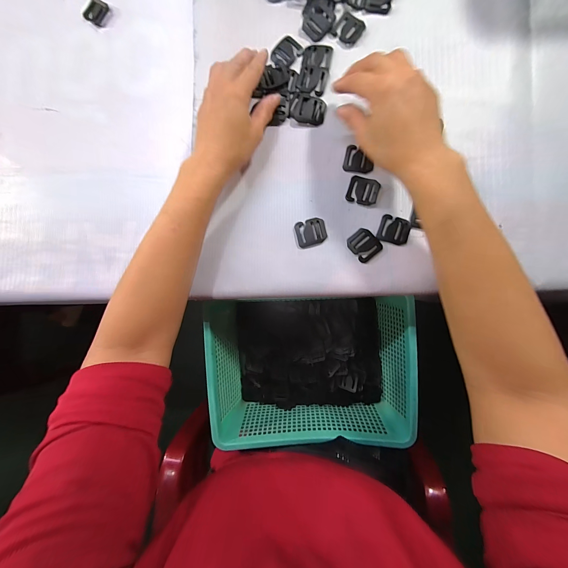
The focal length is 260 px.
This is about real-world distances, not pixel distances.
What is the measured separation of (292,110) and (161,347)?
12.16 inches

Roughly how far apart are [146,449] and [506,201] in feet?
1.386

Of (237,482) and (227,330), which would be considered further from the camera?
(227,330)

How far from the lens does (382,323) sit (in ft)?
1.458

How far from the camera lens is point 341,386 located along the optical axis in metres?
0.444

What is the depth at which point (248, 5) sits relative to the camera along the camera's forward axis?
328 millimetres

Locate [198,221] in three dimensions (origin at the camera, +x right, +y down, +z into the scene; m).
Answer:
(-0.090, -0.065, 0.275)

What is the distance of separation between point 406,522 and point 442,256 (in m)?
0.216

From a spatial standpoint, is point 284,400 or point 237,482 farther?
point 284,400

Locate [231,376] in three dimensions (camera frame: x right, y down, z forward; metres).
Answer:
(-0.090, 0.160, 0.454)

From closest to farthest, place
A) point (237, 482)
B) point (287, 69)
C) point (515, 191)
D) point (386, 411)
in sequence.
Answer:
point (237, 482)
point (515, 191)
point (287, 69)
point (386, 411)

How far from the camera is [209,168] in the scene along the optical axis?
0.863ft

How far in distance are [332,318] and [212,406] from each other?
0.233 m

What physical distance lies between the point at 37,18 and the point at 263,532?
2.150 ft

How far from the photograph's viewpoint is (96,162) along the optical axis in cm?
34.7

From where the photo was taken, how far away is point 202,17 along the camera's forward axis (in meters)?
0.337

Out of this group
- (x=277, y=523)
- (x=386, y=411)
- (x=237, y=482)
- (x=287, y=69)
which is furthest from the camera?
(x=386, y=411)

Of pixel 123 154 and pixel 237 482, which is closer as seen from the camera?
pixel 237 482

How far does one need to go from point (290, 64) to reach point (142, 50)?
202mm

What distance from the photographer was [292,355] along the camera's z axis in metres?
0.453

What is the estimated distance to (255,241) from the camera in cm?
31.8

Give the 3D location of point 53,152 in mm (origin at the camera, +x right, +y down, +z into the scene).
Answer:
(-308, -176, 350)

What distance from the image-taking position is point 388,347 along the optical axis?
42.7 cm
